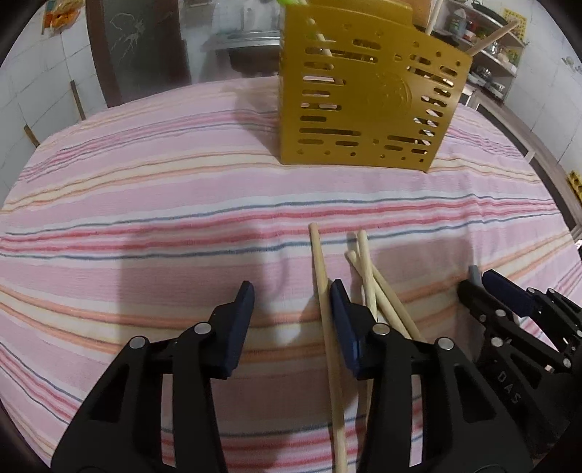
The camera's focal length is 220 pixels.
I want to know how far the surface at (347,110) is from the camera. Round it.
0.14 meters
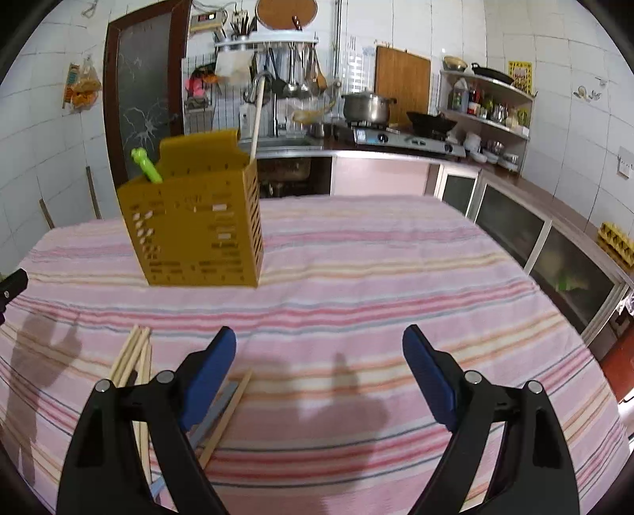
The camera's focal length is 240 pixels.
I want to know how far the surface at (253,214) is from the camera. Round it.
0.25 meters
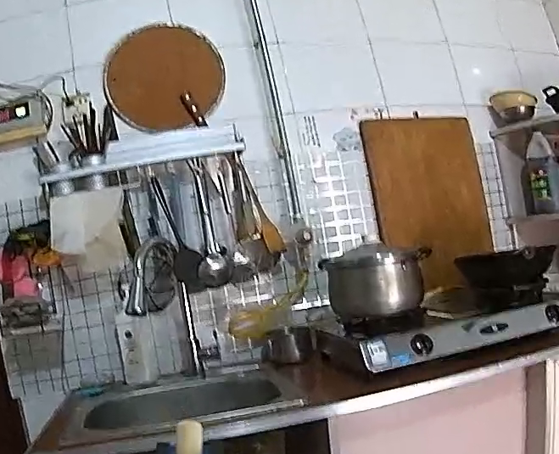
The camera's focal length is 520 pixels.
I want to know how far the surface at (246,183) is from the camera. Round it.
1.54 meters
